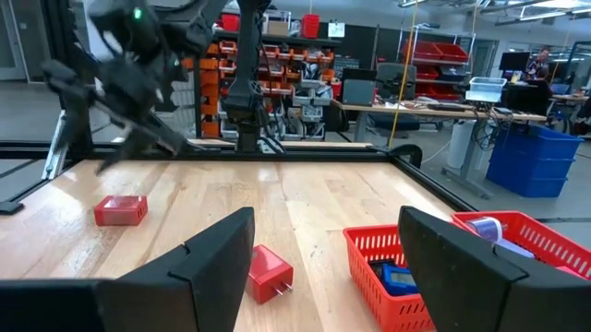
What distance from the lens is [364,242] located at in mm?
353

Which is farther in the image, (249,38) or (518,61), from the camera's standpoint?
(518,61)

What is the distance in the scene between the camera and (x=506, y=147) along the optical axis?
2879mm

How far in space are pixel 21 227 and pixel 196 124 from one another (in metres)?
2.349

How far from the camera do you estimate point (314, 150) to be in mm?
789

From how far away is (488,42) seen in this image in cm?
441.2

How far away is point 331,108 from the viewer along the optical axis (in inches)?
94.51

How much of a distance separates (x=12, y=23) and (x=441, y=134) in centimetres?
664.8

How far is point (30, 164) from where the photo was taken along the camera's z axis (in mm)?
616

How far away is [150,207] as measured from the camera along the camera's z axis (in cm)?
48.2

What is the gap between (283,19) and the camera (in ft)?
7.467

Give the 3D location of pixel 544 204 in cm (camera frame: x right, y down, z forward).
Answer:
(221.4, 33.3, 264.3)

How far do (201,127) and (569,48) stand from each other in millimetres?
5361

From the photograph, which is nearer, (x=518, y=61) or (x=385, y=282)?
(x=385, y=282)

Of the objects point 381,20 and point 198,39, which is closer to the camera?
point 198,39

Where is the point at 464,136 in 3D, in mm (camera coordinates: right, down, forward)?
(1636, -294, 2889)

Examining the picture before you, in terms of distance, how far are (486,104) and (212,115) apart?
2357mm

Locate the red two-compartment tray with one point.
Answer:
[370,254]
